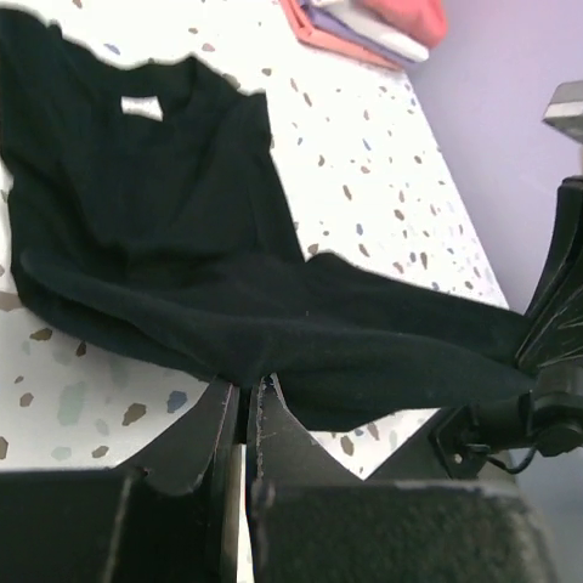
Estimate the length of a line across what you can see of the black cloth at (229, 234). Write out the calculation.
Real span ~ 35.3 cm
Edge pixels: (0, 145), (516, 345)
Span in the image = sqrt((516 - 0)**2 + (345 - 145)**2) = 553 px
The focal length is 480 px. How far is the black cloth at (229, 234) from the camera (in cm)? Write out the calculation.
Distance from the camera = focal length * real span / span in the image = 480 * 35.3 / 553 = 30.6 cm
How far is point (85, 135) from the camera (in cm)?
33.6
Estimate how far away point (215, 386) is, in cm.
11.9
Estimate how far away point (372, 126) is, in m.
0.629
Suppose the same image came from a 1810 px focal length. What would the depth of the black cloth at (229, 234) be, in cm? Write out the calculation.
Distance from the camera = focal length * real span / span in the image = 1810 * 35.3 / 553 = 115.5 cm
